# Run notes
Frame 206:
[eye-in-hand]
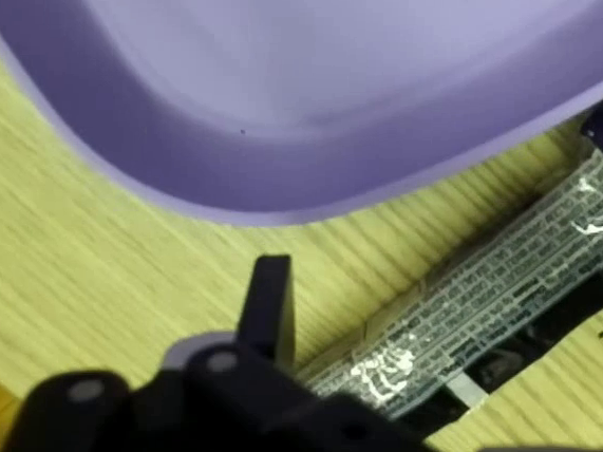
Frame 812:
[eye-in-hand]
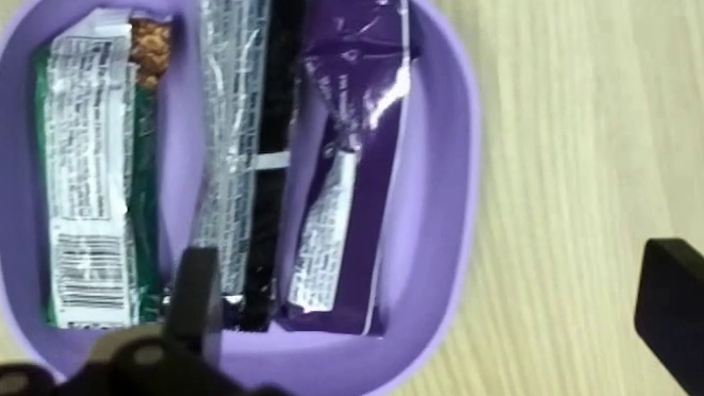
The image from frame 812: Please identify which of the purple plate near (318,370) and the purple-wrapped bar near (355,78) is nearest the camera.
The purple-wrapped bar.

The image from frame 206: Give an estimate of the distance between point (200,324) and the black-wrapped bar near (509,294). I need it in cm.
Roughly 9.0 centimeters.

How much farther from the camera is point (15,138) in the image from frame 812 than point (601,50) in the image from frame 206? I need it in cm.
10.8 centimeters.

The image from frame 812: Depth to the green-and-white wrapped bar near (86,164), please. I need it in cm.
Roughly 28.0 centimeters.

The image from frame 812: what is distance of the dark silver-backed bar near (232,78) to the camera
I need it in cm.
Roughly 26.6 centimeters.

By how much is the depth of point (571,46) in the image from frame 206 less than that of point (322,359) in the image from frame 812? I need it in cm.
15.5 centimeters.

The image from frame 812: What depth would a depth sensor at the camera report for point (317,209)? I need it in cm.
Roughly 29.3 centimeters.

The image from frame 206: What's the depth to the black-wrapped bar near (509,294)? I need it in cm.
Roughly 19.5 centimeters.

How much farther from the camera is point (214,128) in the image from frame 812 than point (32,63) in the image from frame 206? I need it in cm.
9.2 centimeters.

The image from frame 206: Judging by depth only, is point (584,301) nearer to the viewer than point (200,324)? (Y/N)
Y.

